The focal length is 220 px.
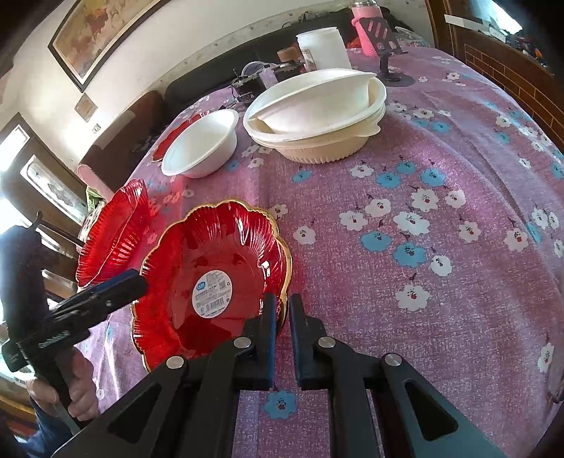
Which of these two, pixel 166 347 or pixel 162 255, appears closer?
pixel 166 347

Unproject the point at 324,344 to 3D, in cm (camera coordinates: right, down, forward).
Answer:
(1.8, 3.9, 7.7)

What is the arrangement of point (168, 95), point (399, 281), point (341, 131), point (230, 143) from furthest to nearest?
1. point (168, 95)
2. point (230, 143)
3. point (341, 131)
4. point (399, 281)

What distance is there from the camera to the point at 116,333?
20.1 cm

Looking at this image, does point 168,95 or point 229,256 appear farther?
point 168,95

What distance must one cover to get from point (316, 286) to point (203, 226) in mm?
121

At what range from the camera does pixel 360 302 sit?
129 millimetres

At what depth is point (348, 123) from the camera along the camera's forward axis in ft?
0.461

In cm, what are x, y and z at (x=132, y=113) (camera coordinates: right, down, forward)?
(-108.7, -96.7, 112.4)

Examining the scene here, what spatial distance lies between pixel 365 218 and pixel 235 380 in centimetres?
14.1

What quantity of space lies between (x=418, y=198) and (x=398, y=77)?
286mm

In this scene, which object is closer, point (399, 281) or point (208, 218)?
point (399, 281)

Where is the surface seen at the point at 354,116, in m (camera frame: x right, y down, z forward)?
(0.060, -0.099, 0.141)

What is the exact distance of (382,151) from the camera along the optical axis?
7.24 inches

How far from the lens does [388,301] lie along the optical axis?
0.122 meters

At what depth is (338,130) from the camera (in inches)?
5.95

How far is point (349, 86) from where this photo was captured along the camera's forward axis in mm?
123

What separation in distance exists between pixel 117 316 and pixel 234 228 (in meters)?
0.206

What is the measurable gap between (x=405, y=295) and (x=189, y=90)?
1755mm

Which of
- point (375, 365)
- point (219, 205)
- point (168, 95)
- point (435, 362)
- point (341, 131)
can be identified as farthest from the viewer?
point (168, 95)

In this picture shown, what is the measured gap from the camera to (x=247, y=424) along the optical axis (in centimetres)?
10.6

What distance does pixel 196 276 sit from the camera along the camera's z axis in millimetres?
196

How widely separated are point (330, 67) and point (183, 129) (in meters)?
0.348
